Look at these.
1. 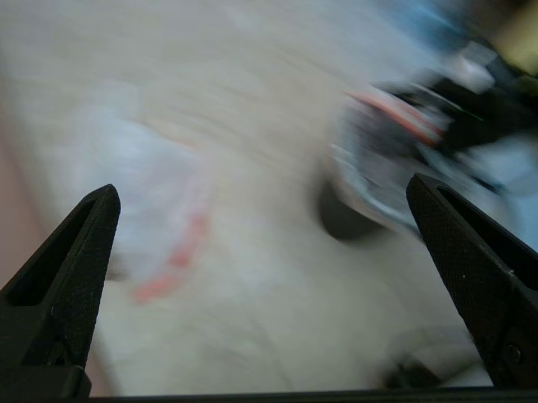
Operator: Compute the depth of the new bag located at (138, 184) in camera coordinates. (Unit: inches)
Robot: Roughly 26.2 inches from the viewpoint.
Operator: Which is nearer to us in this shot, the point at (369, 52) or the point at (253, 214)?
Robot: the point at (253, 214)
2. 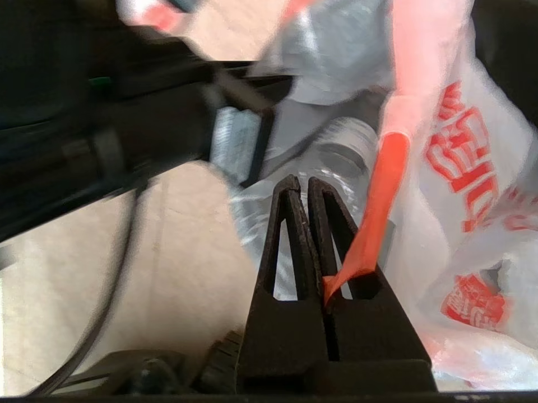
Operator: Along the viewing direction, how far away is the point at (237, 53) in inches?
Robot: 19.8 inches or so.
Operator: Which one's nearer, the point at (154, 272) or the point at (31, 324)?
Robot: The point at (154, 272).
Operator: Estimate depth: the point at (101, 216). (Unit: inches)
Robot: 24.8 inches from the camera.
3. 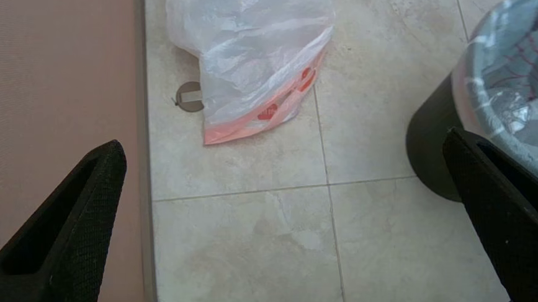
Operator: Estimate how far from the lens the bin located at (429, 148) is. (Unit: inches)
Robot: Its depth is about 24.8 inches.
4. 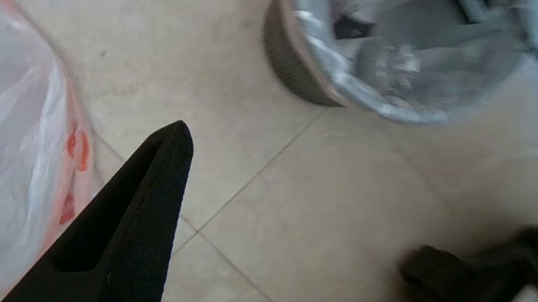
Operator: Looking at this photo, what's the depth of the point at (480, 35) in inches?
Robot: Maybe 16.3 inches.
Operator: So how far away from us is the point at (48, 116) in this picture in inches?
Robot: The depth is 21.5 inches.
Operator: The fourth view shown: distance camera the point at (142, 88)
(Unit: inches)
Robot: 24.6 inches from the camera.
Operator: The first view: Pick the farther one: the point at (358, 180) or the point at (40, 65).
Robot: The farther one is the point at (40, 65).
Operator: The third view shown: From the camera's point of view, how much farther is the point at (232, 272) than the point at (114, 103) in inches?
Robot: 3.4 inches farther.
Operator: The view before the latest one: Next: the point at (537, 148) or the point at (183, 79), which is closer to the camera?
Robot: The point at (537, 148) is closer to the camera.
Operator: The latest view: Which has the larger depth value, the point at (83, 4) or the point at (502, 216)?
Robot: The point at (502, 216) is further away.
